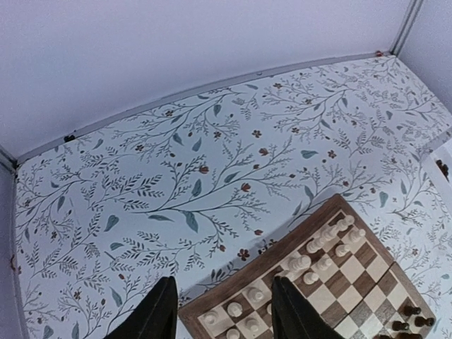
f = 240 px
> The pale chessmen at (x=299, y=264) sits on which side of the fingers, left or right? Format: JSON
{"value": "right"}
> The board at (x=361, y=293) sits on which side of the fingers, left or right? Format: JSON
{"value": "right"}
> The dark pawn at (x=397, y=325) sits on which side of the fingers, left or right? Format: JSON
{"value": "right"}
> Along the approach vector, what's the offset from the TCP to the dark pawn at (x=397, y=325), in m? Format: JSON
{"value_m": 0.047}
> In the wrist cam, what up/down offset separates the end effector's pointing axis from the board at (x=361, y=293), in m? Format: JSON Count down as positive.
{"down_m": 0.182}
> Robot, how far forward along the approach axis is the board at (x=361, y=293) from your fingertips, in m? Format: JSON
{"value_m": 0.099}
